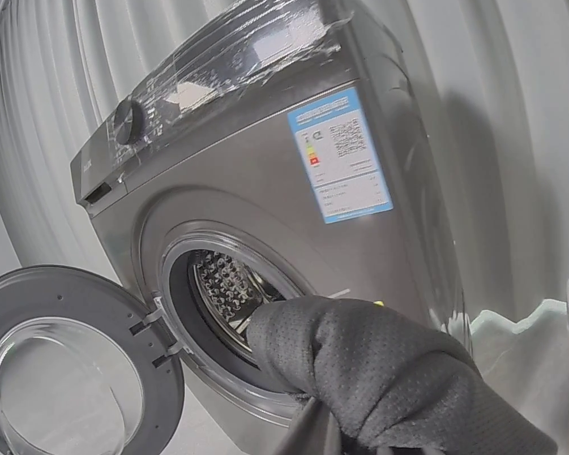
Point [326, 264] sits 32 centimetres from the camera.
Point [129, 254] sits 54 centimetres from the camera.
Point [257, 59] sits 25 centimetres from the camera.
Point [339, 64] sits 23 centimetres from the camera.
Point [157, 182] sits 40 centimetres from the camera.
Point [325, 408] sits 7 centimetres from the camera.
